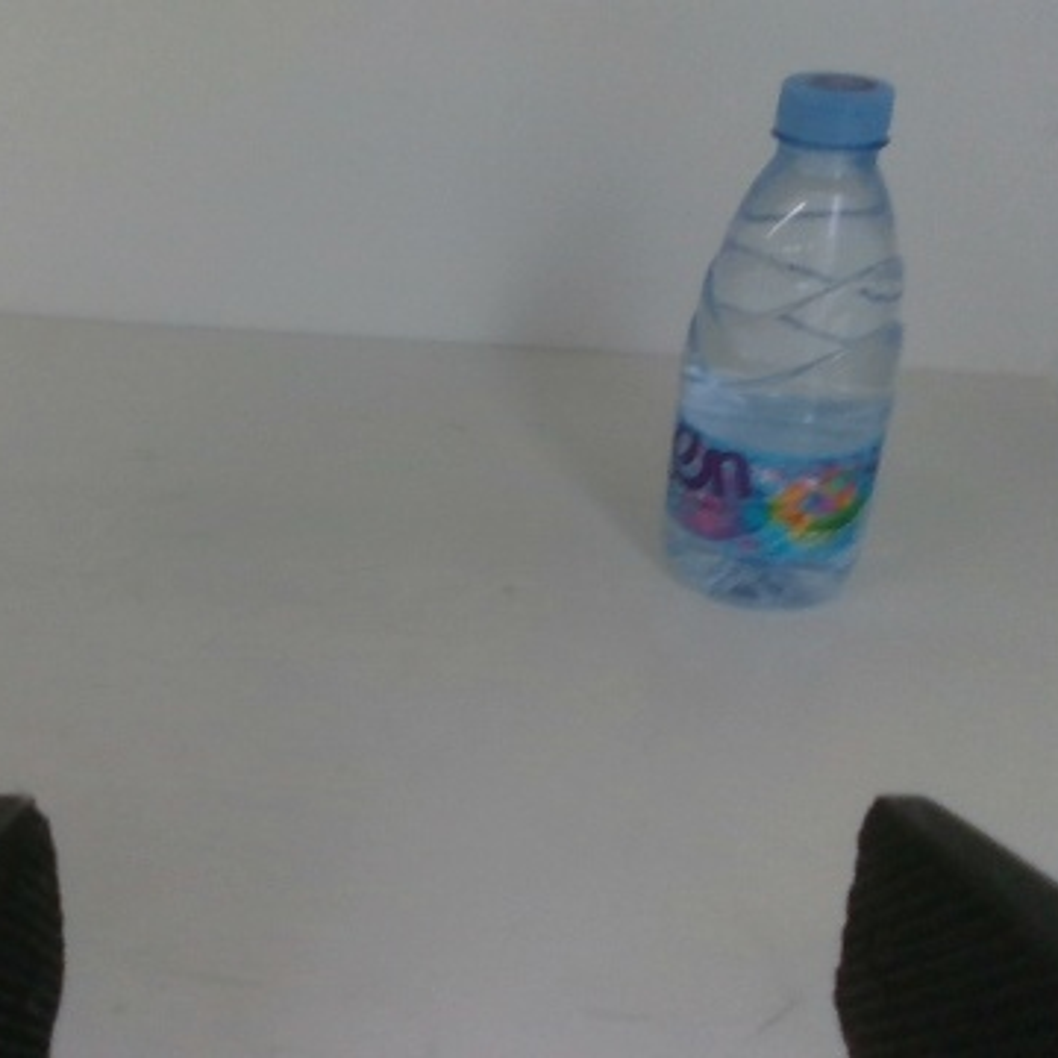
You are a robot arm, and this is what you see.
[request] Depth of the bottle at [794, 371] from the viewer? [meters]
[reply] 0.391 meters
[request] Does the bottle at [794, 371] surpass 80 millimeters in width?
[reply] no
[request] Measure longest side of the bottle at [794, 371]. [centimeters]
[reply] 16.3 centimeters
